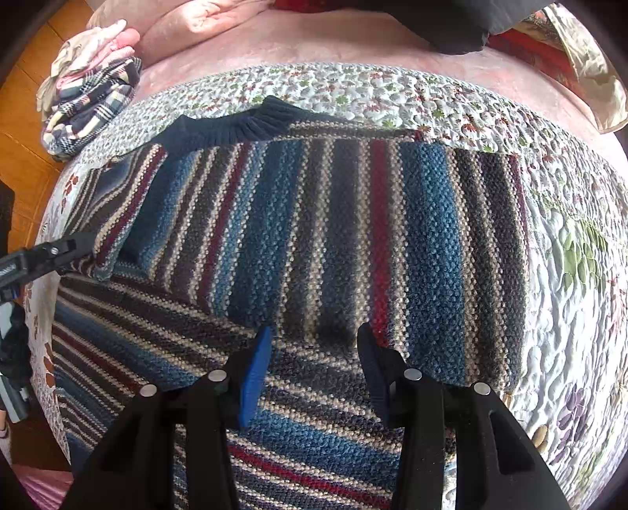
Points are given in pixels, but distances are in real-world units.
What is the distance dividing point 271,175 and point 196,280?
0.09 metres

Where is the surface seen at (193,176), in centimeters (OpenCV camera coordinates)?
(-10.5, -7.9, 18.0)

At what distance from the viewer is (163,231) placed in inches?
6.91

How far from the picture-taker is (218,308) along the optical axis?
0.15 m

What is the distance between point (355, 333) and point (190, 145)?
0.24m

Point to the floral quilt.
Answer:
(568, 250)

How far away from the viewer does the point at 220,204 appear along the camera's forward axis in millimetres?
168

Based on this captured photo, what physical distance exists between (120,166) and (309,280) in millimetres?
278

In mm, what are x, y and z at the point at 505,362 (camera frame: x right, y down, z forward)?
(107, 53, 96)

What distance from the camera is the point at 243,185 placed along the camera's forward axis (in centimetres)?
16.8

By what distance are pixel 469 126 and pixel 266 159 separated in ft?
0.64

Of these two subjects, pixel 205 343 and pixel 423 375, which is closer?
pixel 423 375

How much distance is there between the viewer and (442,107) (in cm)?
18.1

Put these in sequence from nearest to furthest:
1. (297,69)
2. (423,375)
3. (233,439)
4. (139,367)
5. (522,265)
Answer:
(423,375) < (522,265) < (233,439) < (139,367) < (297,69)

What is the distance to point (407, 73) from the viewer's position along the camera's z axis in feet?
0.66

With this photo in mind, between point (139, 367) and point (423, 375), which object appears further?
point (139, 367)

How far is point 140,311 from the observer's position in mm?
168

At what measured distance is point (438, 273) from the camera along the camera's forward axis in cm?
12.5
